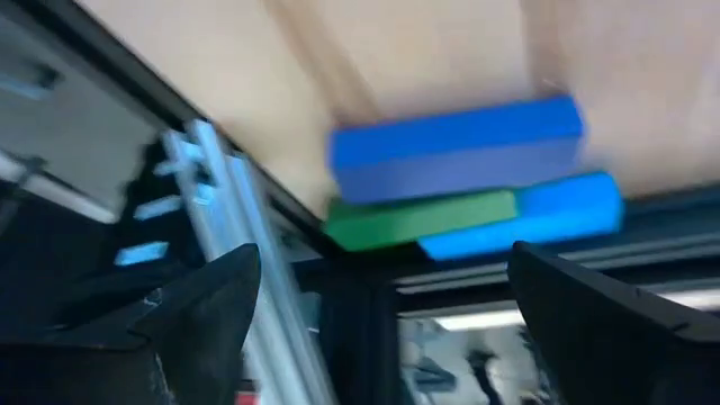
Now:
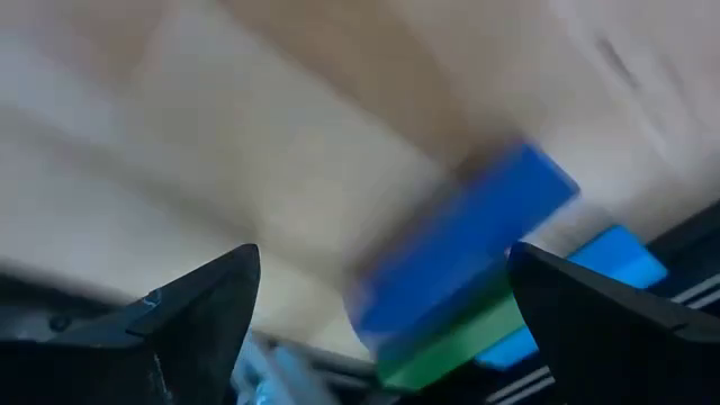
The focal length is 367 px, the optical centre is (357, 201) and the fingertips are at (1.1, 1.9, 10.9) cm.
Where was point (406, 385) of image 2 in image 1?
[339, 241]
